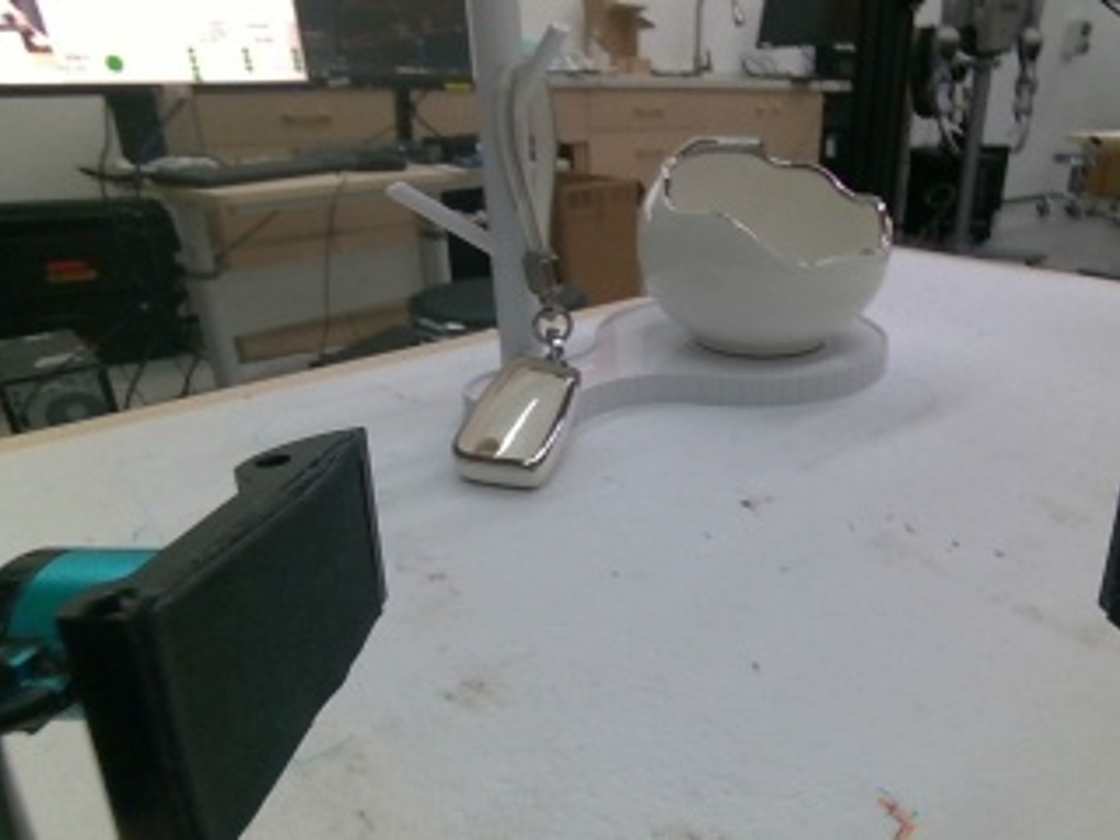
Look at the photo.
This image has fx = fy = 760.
Query: Suppose the photo fades out column by column, beginning on the right. Is the bowl at (764, 302) gone before the middle of the picture?
A. yes B. no
Result: A. yes
Query: Which would take more wrapping paper to cover completely, the car key fob or the bowl at (764, 302)?
A. the car key fob B. the bowl
Result: B. the bowl
Query: Is a small cleared corner of the counter enough for the car key fob if it's enough for the bowl at (764, 302)?
A. no B. yes
Result: B. yes
